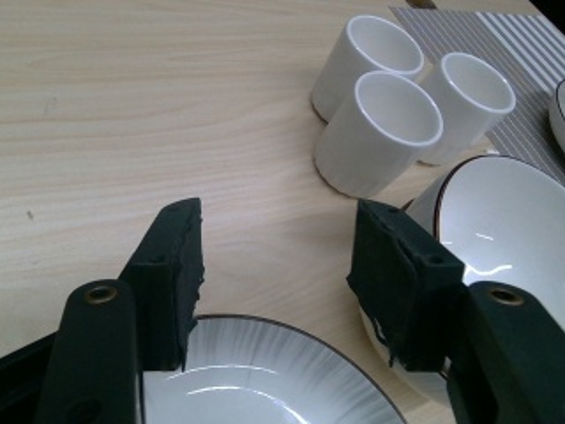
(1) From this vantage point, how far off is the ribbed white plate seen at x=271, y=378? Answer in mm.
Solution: 184
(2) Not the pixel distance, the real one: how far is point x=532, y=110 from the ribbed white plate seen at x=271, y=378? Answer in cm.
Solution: 42.9
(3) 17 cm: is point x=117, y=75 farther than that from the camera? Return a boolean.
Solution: true
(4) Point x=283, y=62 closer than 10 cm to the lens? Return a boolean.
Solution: false
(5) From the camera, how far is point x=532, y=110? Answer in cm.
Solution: 44.7
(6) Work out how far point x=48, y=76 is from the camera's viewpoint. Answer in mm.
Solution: 247
